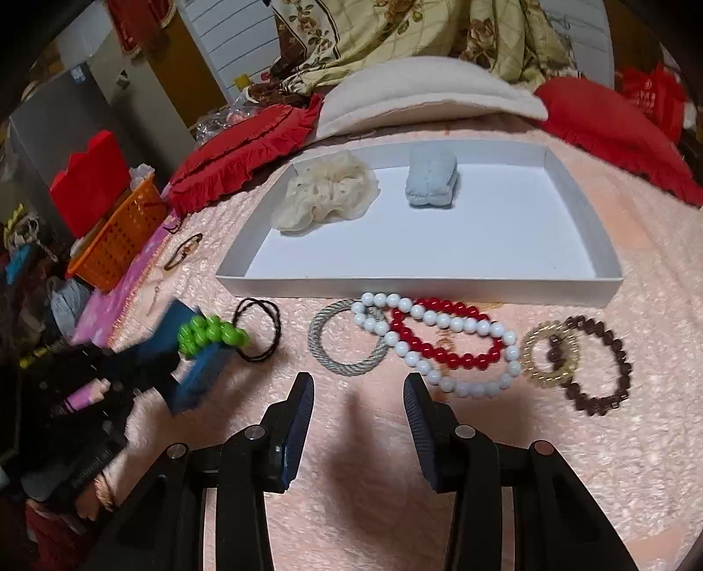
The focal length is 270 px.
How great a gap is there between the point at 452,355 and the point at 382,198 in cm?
18.7

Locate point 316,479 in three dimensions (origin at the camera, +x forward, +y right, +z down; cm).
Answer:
(14.1, -2.3, 10.2)

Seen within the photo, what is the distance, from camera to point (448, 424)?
81 mm

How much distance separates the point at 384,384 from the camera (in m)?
0.165

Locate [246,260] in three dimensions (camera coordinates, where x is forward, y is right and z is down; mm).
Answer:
(269, -114, -55)

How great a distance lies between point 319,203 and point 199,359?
0.185 metres

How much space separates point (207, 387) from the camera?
149mm

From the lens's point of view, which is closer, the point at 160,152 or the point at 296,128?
the point at 296,128

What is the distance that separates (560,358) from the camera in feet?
0.429

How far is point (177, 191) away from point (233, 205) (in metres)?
0.190

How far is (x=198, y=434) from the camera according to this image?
179 mm

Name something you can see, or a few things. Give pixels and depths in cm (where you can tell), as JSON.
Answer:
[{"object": "brown bead bracelet", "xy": [602, 365]}, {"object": "black hair tie", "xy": [259, 329]}, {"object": "gold coil ring", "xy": [548, 356]}, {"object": "grey braided ring", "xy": [347, 337]}, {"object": "cream scrunchie", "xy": [328, 197], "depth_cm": 24.9}, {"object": "white bead bracelet", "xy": [440, 351]}]

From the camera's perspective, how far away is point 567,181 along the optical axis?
0.185 metres

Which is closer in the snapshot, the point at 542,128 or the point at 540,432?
the point at 540,432

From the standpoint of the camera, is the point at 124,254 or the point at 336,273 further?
the point at 124,254

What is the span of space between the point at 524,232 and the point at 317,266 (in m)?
0.188

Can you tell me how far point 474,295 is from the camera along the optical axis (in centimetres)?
16.8

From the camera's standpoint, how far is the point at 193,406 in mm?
147
